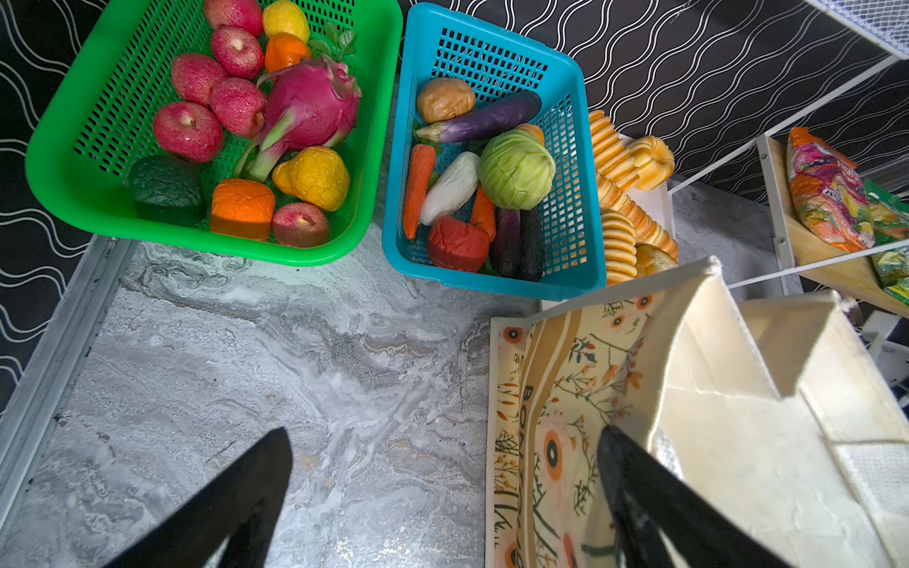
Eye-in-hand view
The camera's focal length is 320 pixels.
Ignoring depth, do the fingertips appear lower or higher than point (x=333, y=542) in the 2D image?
Higher.

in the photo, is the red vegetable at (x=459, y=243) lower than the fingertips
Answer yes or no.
No.

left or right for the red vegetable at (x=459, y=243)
Right.

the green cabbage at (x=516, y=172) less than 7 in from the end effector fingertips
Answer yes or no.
No.

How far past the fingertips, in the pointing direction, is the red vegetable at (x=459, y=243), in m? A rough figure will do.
Approx. 0.28 m.

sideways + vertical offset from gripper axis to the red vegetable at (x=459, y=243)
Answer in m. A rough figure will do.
Right 0.02 m, down 0.05 m.

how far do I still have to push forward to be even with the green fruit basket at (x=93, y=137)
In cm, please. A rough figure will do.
Approx. 24 cm.

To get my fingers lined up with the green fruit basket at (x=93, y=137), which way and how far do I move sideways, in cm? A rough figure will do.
Left 31 cm.

